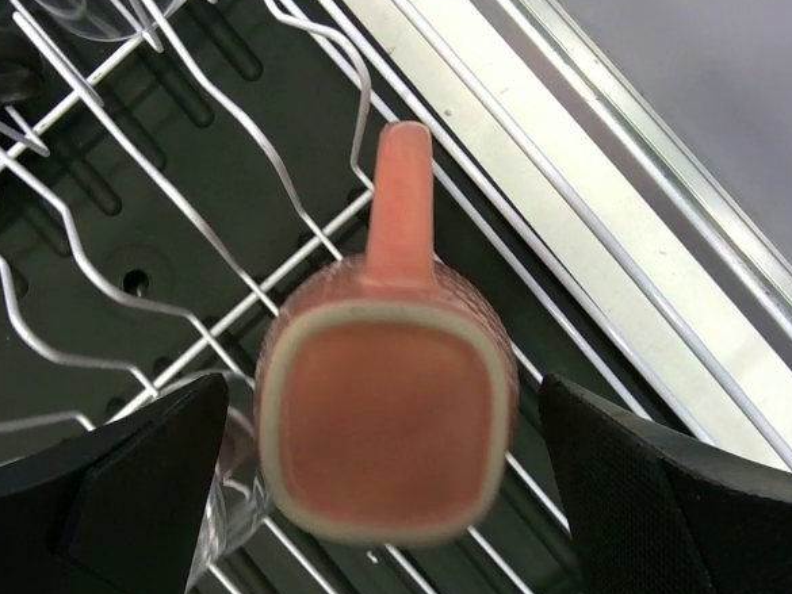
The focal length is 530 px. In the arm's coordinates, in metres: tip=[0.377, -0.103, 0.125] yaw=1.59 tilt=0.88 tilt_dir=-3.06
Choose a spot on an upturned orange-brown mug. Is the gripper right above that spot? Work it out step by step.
Upturned orange-brown mug: at (387, 436)
Going straight down, the gripper lands at: (379, 379)
Error right in the picture: about 0.006 m
Error up in the picture: about -0.006 m
Picture right, in the arm's axes = (cos(yaw), sin(yaw)) = (cos(1.59), sin(1.59)) = (-0.019, 1.000)
Picture up, in the arm's axes = (-sin(yaw), cos(yaw)) = (-1.000, -0.019)
Move = error right * picture right + error up * picture up = 0.006 * (-0.019, 1.000) + (-0.006) * (-1.000, -0.019) = (0.006, 0.006) m
New position = tip + move = (0.377, -0.103) + (0.006, 0.006) = (0.383, -0.097) m
Distance to move = sqrt(0.006^2 + 0.006^2) = 0.008 m
Lined up (within 0.02 m)? 0.008 < 0.02, so yes
